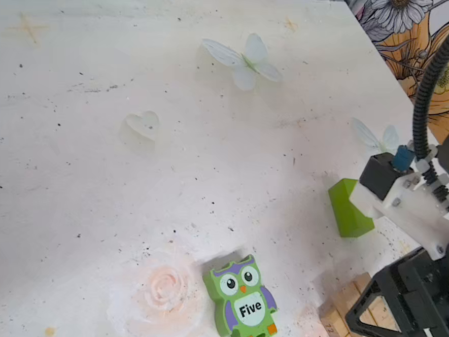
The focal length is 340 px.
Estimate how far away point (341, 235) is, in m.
0.41
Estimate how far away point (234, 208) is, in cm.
35.8
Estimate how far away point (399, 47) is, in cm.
70.7
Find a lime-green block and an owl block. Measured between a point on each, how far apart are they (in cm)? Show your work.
Lime-green block: pixel (349, 225), depth: about 40.2 cm
Owl block: pixel (241, 297), depth: about 30.1 cm
Offset in the image plane: about 13.6 cm
Depth offset = 40.2 - 30.1 = 10.1 cm
Straight-line distance = sqrt(offset in the image plane^2 + depth offset^2) = sqrt(13.6^2 + 10.1^2) = 16.9 cm
